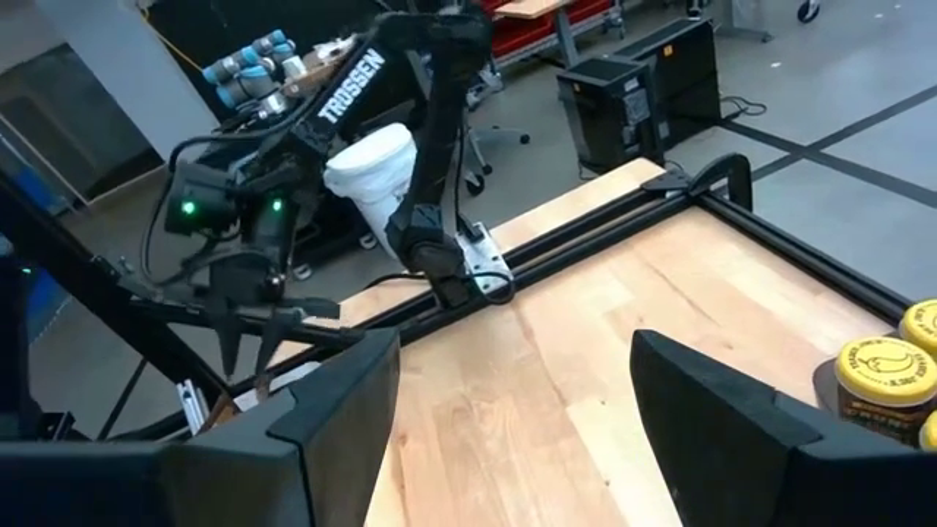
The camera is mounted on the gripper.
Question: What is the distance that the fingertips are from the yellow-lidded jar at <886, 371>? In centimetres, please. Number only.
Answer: 31.5

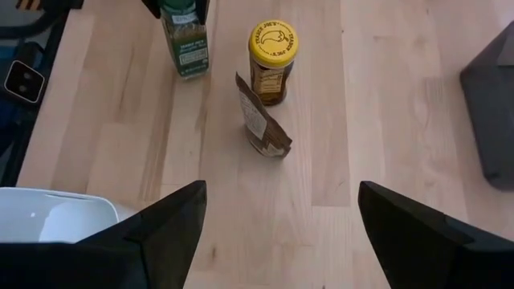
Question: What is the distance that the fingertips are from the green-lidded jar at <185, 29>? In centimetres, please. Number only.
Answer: 23.2

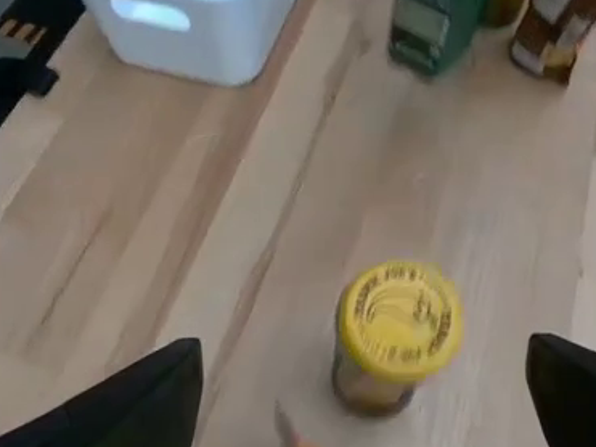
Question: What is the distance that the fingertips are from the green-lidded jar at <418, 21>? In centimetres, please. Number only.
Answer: 25.3

